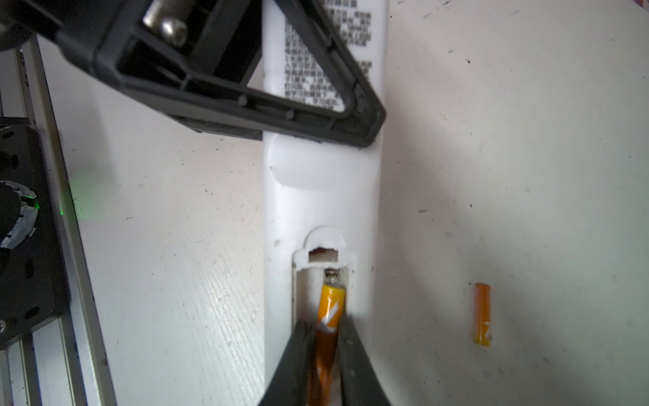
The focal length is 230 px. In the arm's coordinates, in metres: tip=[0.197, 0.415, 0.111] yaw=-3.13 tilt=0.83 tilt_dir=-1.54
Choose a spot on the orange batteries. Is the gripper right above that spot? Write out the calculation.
Orange batteries: pixel (330, 305)
Going straight down, the gripper lands at: (320, 329)
Error right in the image ≈ 0.004 m
Error up in the image ≈ 0.009 m
Image right, in the arm's axes = (cos(yaw), sin(yaw)) = (cos(-3.13), sin(-3.13)) = (-1.000, -0.012)
Image up, in the arm's axes = (-sin(yaw), cos(yaw)) = (0.012, -1.000)
Move = error right · image right + error up · image up = 0.004 · (-1.000, -0.012) + 0.009 · (0.012, -1.000) = (-0.004, -0.009) m
New position = tip + move = (0.197, 0.415) + (-0.004, -0.009) = (0.193, 0.406) m
Length of the move = √((-0.004)² + (-0.009)²) = 0.010 m
Lined up (within 0.02 m)? 0.010 < 0.02, so yes
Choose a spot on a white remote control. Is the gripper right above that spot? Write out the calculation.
White remote control: pixel (320, 197)
Going straight down, the gripper lands at: (320, 329)
Error right in the image ≈ 0.002 m
Error up in the image ≈ 0.044 m
Image right, in the arm's axes = (cos(yaw), sin(yaw)) = (cos(-3.13), sin(-3.13)) = (-1.000, -0.012)
Image up, in the arm's axes = (-sin(yaw), cos(yaw)) = (0.012, -1.000)
Move = error right · image right + error up · image up = 0.002 · (-1.000, -0.012) + 0.044 · (0.012, -1.000) = (-0.001, -0.044) m
New position = tip + move = (0.197, 0.415) + (-0.001, -0.044) = (0.196, 0.371) m
Length of the move = √((-0.001)² + (-0.044)²) = 0.044 m
Lined up (within 0.02 m)? 0.044 ≥ 0.02, so no
